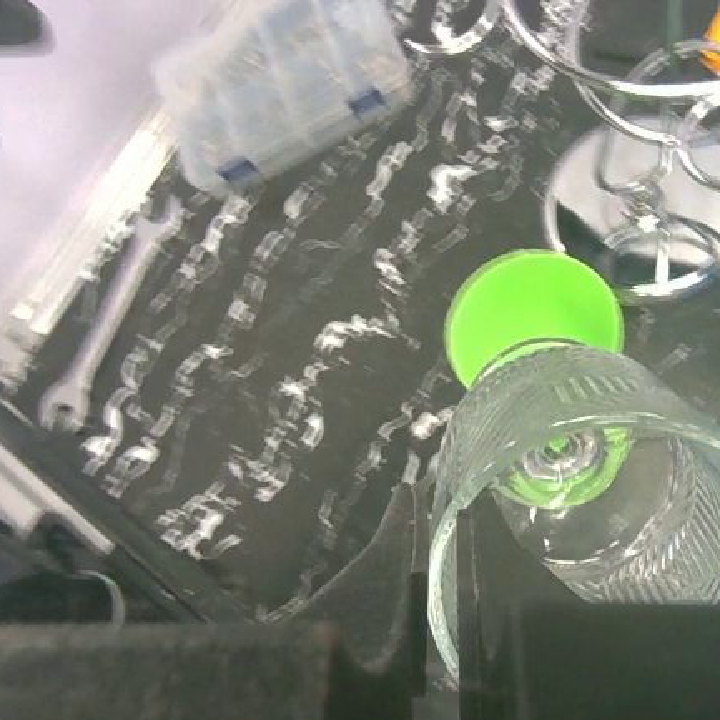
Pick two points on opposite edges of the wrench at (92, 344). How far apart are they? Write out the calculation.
True size ≈ 19.7 cm
Endpoints: (54, 427), (152, 220)
Size in the image = √((152 − 54)² + (427 − 220)²) = 229 px
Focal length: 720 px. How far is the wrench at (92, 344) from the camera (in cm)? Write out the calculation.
Distance = focal length × true size ÷ size in the image = 720 × 19.7 ÷ 229 = 61.9 cm
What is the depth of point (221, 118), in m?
0.589
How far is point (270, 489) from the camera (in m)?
0.548
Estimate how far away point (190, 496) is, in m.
0.565
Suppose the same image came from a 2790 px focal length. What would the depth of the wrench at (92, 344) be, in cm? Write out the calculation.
Distance = focal length × true size ÷ size in the image = 2790 × 19.7 ÷ 229 = 240.0 cm
